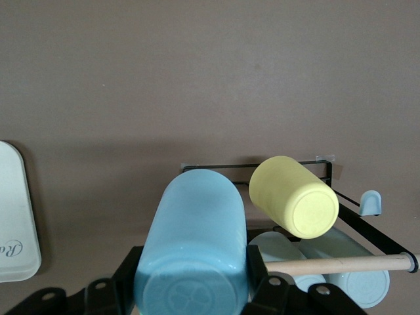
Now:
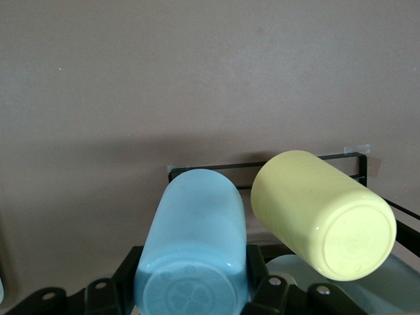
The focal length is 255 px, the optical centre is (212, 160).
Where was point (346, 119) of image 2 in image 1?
[318, 135]
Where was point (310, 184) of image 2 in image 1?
[287, 178]
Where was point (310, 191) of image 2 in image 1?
[287, 182]
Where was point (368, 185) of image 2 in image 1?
[332, 185]
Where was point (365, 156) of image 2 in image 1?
[330, 163]
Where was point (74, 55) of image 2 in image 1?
[115, 75]
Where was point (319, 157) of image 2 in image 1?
[299, 162]
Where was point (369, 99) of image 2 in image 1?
[335, 121]
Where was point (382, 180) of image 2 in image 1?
[343, 182]
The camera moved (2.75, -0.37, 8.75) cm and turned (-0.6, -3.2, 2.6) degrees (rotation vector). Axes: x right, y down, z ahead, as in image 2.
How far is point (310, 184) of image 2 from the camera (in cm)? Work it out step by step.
Same point in image 1: (287, 178)
Lens distortion: small
Without the rotation = (287, 178) rotated by (0.6, 3.2, -2.6) degrees = (303, 172)
Shift in y = 172 - 184 = -12 px
Pixels from centre = 172 - 160 = 12 px
Depth = (focal length * move down - pixels from centre * move ahead) / shift = (255 * (-0.37) - 12 * 8.75) / (-12) = (-94.35 - 105) / (-12) = -199.35 / (-12) = 16.6 cm
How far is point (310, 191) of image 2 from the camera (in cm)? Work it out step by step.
Same point in image 1: (287, 182)
Lens distortion: small
Without the rotation = (287, 182) rotated by (0.6, 3.2, -2.6) degrees = (304, 176)
Shift in y = 176 - 191 = -15 px
Pixels from centre = 176 - 160 = 16 px
Depth = (focal length * move down - pixels from centre * move ahead) / shift = (255 * (-0.37) - 16 * 8.75) / (-15) = (-94.35 - 140) / (-15) = -234.35 / (-15) = 15.6 cm
